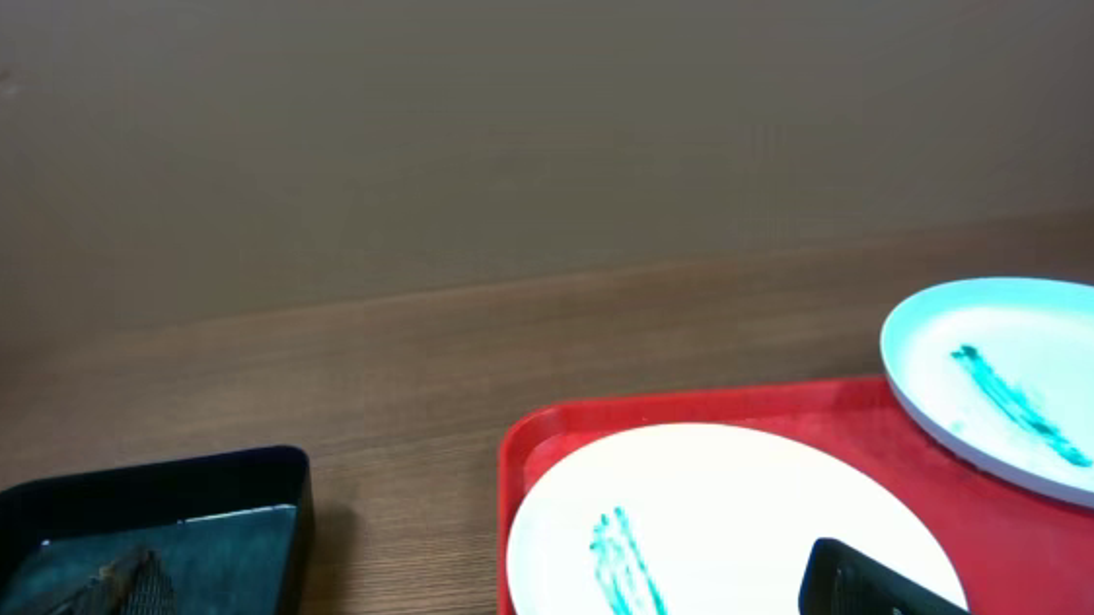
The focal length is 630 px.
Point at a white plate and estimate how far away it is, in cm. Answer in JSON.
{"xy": [729, 495], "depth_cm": 33.0}
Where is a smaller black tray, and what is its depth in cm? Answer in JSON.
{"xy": [213, 508], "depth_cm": 36.0}
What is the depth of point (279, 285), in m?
0.61
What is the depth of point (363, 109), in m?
0.54
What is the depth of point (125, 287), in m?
0.60
